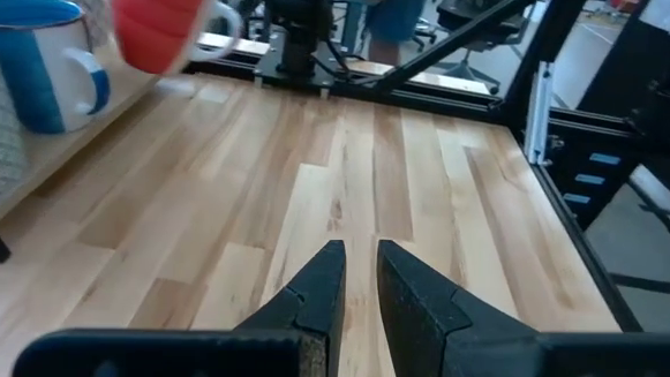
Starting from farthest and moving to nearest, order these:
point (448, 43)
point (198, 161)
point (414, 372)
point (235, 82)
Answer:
1. point (235, 82)
2. point (448, 43)
3. point (198, 161)
4. point (414, 372)

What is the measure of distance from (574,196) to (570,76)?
3.15m

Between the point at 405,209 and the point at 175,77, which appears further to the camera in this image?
the point at 175,77

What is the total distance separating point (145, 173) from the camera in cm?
39.6

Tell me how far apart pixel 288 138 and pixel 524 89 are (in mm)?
374

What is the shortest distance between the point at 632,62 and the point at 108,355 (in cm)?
315.2

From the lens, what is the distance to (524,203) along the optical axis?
45.8 cm

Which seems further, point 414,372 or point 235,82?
point 235,82

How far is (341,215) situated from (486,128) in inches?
13.49

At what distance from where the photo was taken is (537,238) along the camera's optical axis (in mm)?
411

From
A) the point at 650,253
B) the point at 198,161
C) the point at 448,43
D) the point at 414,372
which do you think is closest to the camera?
the point at 414,372

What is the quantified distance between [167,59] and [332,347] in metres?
0.39

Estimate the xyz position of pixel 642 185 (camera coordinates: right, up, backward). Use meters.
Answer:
(1.877, 0.021, -2.271)

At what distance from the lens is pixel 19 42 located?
286 mm

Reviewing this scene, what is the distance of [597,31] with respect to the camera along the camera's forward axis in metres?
3.72

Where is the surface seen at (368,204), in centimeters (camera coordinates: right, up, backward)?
(3.7, -1.8, -41.3)

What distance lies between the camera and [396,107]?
615 mm

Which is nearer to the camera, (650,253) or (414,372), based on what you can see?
(414,372)

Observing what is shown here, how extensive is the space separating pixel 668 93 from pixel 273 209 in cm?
64.5

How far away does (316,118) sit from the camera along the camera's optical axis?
547mm

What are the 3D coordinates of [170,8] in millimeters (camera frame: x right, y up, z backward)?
(-153, 167, -343)

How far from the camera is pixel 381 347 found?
283mm

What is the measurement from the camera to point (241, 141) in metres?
0.47
